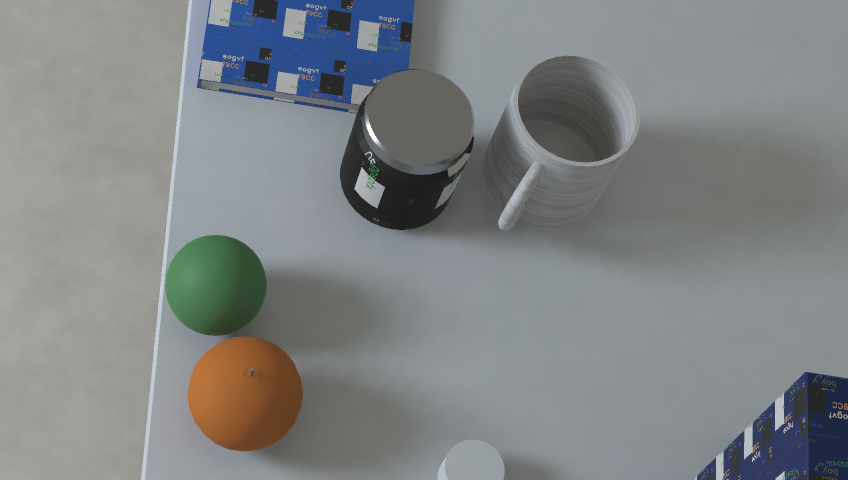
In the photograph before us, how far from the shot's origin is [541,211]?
1.272 m

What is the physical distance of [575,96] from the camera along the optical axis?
4.236 ft

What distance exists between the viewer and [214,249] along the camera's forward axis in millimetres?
1167

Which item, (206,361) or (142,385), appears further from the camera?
(142,385)

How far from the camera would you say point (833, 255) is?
132.9cm

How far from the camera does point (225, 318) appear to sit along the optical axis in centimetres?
116.6

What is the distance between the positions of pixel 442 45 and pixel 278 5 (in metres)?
0.126

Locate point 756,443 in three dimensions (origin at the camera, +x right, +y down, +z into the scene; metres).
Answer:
(0.206, 0.126, 1.117)

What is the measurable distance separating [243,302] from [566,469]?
247mm

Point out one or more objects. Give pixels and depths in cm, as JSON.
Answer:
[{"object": "ball", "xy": [215, 285], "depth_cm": 115.7}]

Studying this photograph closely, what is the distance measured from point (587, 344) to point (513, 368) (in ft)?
0.190

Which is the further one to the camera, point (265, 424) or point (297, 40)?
point (297, 40)

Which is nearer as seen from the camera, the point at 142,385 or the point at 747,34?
the point at 747,34

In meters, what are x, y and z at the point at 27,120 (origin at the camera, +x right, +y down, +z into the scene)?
(-0.456, -0.138, 2.072)

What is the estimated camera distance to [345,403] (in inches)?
47.55

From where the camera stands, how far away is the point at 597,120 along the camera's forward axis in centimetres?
129.7

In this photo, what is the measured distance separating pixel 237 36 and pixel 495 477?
1.219ft

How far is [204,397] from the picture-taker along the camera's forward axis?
1.132m
